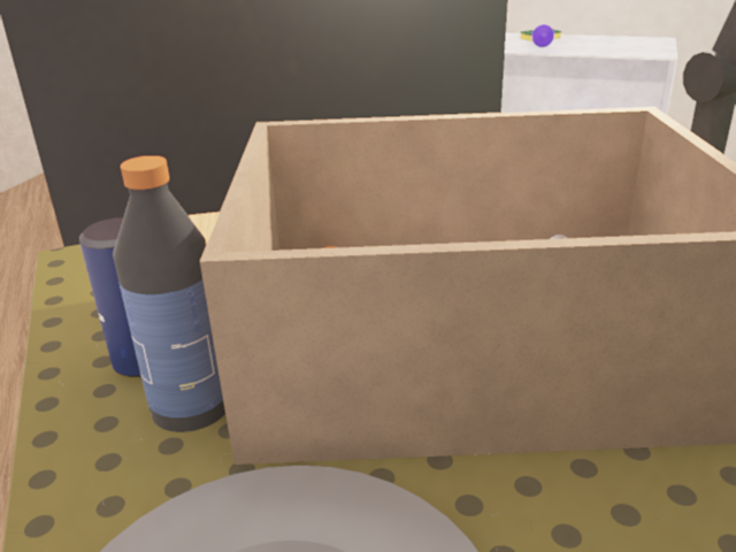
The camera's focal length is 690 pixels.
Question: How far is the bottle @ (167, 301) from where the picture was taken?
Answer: 49.1 centimeters.

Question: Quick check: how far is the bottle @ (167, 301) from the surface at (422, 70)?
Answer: 92.9 centimeters.

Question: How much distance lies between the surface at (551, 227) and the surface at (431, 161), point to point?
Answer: 15.2 centimeters.

